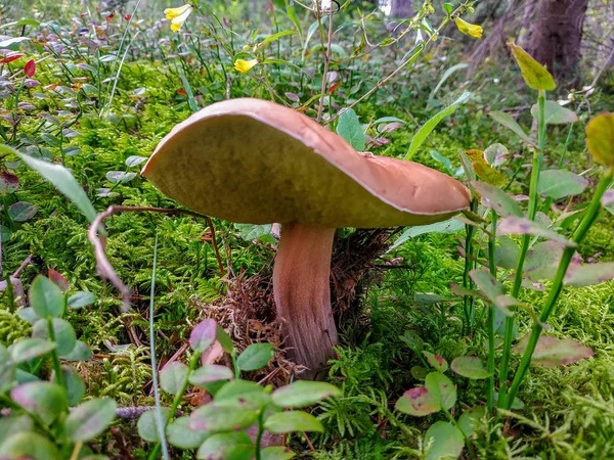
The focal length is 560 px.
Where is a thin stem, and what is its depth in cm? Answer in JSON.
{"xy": [526, 240], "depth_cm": 19.9}
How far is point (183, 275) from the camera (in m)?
0.348
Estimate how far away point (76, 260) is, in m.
0.334
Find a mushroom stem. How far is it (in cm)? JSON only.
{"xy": [306, 293], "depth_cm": 26.8}
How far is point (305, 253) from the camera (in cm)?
26.2
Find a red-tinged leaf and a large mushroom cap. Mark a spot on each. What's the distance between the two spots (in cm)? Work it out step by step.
Red-tinged leaf: pixel (554, 351), depth ≈ 20.5 cm
Large mushroom cap: pixel (293, 173), depth ≈ 20.3 cm
Gap in the image plane ≈ 11.6 cm
Depth gap = 20.5 − 20.3 = 0.2 cm
Straight-line distance = √(gap in the image plane² + depth gap²) = √(11.6² + 0.2²) = 11.6 cm
